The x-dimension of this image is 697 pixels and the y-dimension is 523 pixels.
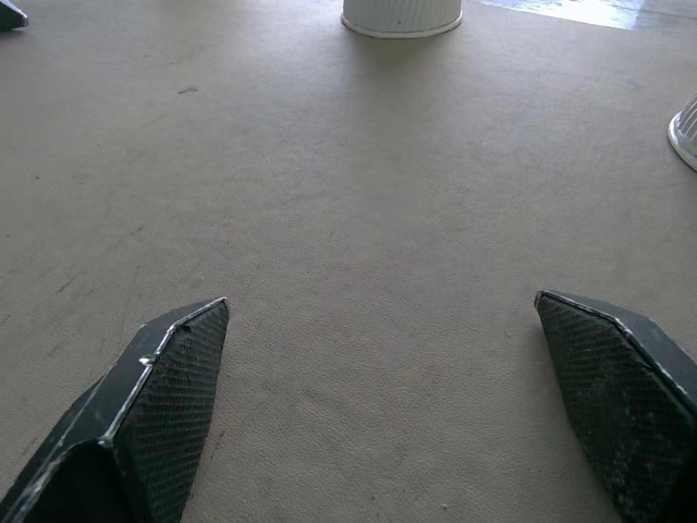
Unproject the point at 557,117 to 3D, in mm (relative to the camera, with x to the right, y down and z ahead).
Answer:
(83, -57, 164)

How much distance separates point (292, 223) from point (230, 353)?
4.4 centimetres

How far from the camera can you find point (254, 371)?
0.10 m

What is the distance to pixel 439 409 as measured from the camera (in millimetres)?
91

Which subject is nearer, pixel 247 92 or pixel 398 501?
pixel 398 501

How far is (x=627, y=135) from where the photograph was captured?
15.5cm

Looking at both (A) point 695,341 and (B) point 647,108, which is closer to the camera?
(A) point 695,341

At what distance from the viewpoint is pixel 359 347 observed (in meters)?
0.10

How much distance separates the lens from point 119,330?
106 mm

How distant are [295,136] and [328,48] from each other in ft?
0.28

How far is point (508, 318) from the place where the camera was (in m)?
0.10

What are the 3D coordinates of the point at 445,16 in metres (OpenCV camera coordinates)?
(0.053, -0.127, 0.218)

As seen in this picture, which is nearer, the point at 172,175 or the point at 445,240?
the point at 445,240

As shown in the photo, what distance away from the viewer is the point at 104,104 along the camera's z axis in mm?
183

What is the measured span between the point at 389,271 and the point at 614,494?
6.6 cm

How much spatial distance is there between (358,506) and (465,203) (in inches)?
3.53

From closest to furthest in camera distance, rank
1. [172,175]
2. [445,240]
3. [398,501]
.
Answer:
[398,501] → [445,240] → [172,175]

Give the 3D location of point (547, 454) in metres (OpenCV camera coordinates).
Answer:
(0.041, 0.038, 0.085)

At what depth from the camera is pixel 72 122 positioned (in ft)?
0.57

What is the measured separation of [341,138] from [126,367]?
11.5 cm

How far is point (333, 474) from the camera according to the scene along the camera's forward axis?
3.28 inches

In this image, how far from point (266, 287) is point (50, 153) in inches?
4.40

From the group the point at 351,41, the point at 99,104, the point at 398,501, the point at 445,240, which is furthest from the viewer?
the point at 351,41
